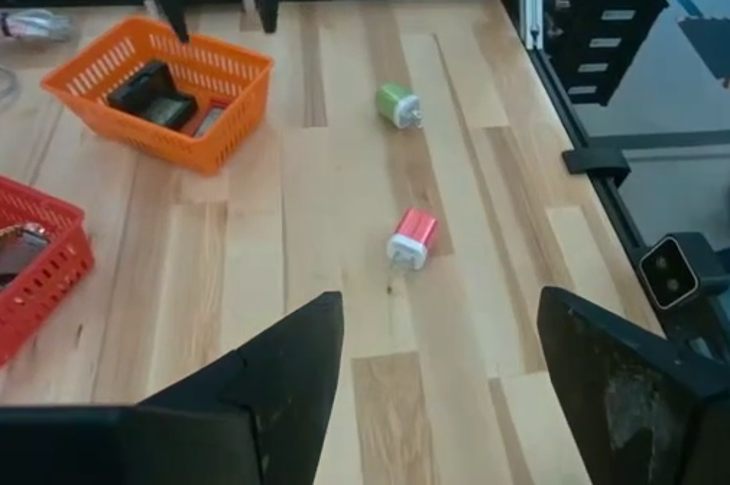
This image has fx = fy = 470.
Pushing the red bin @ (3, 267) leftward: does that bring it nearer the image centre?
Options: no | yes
no
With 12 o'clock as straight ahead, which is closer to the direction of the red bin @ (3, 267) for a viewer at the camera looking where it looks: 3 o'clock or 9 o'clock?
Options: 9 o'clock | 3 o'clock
9 o'clock
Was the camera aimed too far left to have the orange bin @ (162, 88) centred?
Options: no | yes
no
